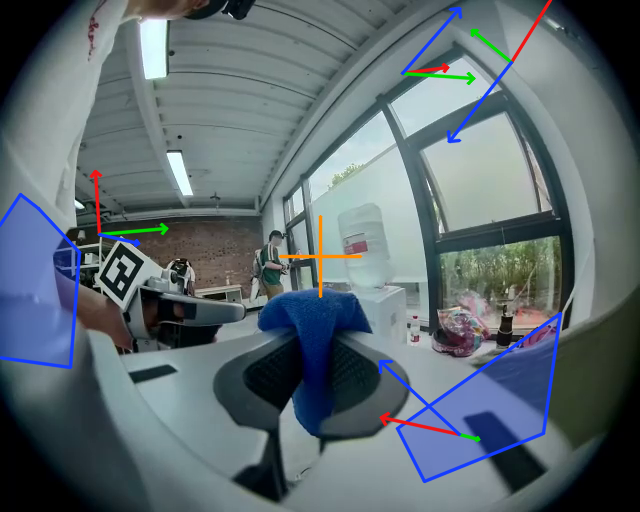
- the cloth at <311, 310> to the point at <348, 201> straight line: 1.80 m
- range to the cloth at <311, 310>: 0.10 m
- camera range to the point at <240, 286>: 3.23 m
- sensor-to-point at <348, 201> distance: 1.73 m
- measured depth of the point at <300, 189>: 2.70 m
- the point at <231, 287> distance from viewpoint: 3.03 m
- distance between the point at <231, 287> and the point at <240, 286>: 0.23 m
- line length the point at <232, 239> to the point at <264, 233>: 0.82 m
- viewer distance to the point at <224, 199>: 3.22 m
